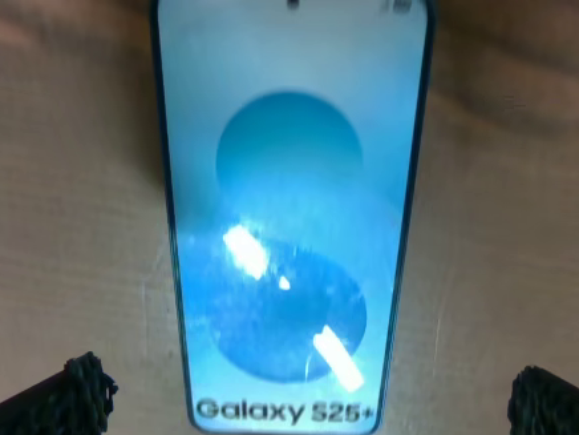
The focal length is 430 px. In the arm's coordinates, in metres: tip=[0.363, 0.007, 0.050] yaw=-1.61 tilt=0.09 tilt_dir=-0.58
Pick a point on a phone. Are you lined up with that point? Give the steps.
Phone: pixel (292, 75)
Where the gripper would land: (299, 284)
Gap right in the image ≈ -0.002 m
Gap up in the image ≈ 0.064 m
Image right, in the arm's axes = (cos(yaw), sin(yaw)) = (cos(-1.61), sin(-1.61)) = (-0.039, -0.999)
Image up, in the arm's axes = (-sin(yaw), cos(yaw)) = (0.999, -0.039)
Move = gap right × image right + gap up × image up = -0.002 × (-0.039, -0.999) + 0.064 × (0.999, -0.039) = (0.064, 0.000) m
Target = tip + move = (0.363, 0.007) + (0.064, 0.000) = (0.427, 0.007) m
Length of the move = √(0.064² + 0.000²) = 0.064 m
Lined up (within 0.02 m)? 0.064 ≥ 0.02, so no
